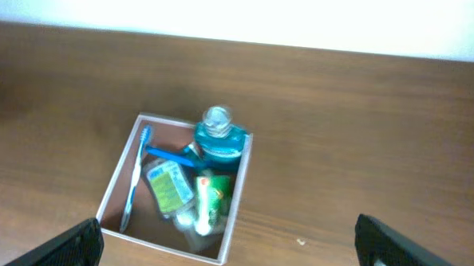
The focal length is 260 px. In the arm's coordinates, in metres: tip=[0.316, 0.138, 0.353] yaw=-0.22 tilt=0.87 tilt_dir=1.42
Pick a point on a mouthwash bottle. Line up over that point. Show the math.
Mouthwash bottle: at (219, 137)
Going straight down, the gripper lands at: (238, 253)
Gap right in the image ≈ -0.018 m
Gap up in the image ≈ 0.144 m
Image right, in the arm's axes = (cos(yaw), sin(yaw)) = (cos(-0.22), sin(-0.22)) = (0.976, -0.218)
Image up, in the arm's axes = (-sin(yaw), cos(yaw)) = (0.218, 0.976)
Move = gap right · image right + gap up · image up = -0.018 · (0.976, -0.218) + 0.144 · (0.218, 0.976) = (0.014, 0.144) m
New position = tip + move = (0.316, 0.138) + (0.014, 0.144) = (0.330, 0.282) m
Distance to move = √(0.014² + 0.144²) = 0.145 m
Lined up already (within 0.02 m)? 0.145 ≥ 0.02, so no
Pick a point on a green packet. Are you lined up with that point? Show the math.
Green packet: at (213, 185)
Going straight down, the gripper lands at: (238, 253)
Gap right in the image ≈ -0.035 m
Gap up in the image ≈ 0.098 m
Image right, in the arm's axes = (cos(yaw), sin(yaw)) = (cos(-0.22), sin(-0.22)) = (0.976, -0.218)
Image up, in the arm's axes = (-sin(yaw), cos(yaw)) = (0.218, 0.976)
Move = gap right · image right + gap up · image up = -0.035 · (0.976, -0.218) + 0.098 · (0.218, 0.976) = (-0.013, 0.103) m
New position = tip + move = (0.316, 0.138) + (-0.013, 0.103) = (0.303, 0.241) m
Distance to move = √((-0.013)² + 0.103²) = 0.104 m
Lined up (within 0.02 m)? 0.104 ≥ 0.02, so no
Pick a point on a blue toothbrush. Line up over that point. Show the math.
Blue toothbrush: at (145, 135)
Going straight down, the gripper lands at: (238, 253)
Gap right in the image ≈ -0.153 m
Gap up in the image ≈ 0.186 m
Image right, in the arm's axes = (cos(yaw), sin(yaw)) = (cos(-0.22), sin(-0.22)) = (0.976, -0.218)
Image up, in the arm's axes = (-sin(yaw), cos(yaw)) = (0.218, 0.976)
Move = gap right · image right + gap up · image up = -0.153 · (0.976, -0.218) + 0.186 · (0.218, 0.976) = (-0.109, 0.215) m
New position = tip + move = (0.316, 0.138) + (-0.109, 0.215) = (0.207, 0.353) m
Distance to move = √((-0.109)² + 0.215²) = 0.241 m
Lined up already (within 0.02 m)? 0.241 ≥ 0.02, so no
